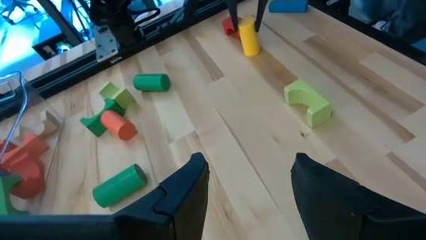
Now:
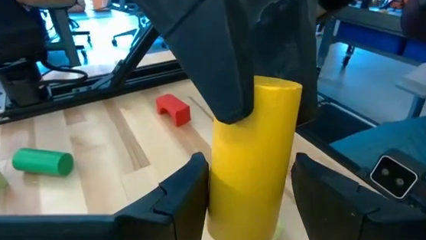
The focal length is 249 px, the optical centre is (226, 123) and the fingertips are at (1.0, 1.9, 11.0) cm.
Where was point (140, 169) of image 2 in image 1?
[217, 79]
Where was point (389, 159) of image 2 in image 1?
out of view
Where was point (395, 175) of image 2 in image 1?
out of view
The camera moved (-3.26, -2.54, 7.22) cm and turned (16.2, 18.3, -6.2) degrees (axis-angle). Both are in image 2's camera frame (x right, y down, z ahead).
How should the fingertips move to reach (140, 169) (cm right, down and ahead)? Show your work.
In image 1: (217, 79)
Lens distortion: small
Without the rotation = (217, 79) rotated by (-16.2, -18.3, 6.2) degrees = (135, 145)
Shift in y = 145 − 169 = -24 px
Pixels from centre = 145 − 123 = 22 px
Depth = (focal length × move down − pixels from centre × move ahead) ÷ shift = (249 × (-2.54) − 22 × 7.22) ÷ (-24) = (-632.46 − 158.84) ÷ (-24) = -791.3 ÷ (-24) = 33.0 cm
Right of the camera = (x − centre x) × depth ÷ focal length = (140 − 226) × 33.0 ÷ 249 = -11.4 cm
Down from the camera = (y − centre y) × depth ÷ focal length = (169 − 123) × 33.0 ÷ 249 = 6.1 cm
From the fingertips = (right, down, depth) − fingertips = (-11.4, 6.1, 33.0) − (1.0, 1.9, 11.0) = (-12.4, 4.2, 22.0) cm
Between the fingers? no
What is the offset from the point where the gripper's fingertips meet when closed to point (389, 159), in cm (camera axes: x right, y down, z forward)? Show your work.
In image 1: out of view, so can't triangulate
Depth by eye ≈ 29.5 cm
Right of the camera ≈ 19.6 cm
Down from the camera ≈ 4.3 cm
From the fingertips = (right, down, depth) − fingertips = (19.6, 4.3, 29.5) − (1.0, 1.9, 11.0) = (18.6, 2.4, 18.5) cm
Between the fingers? no
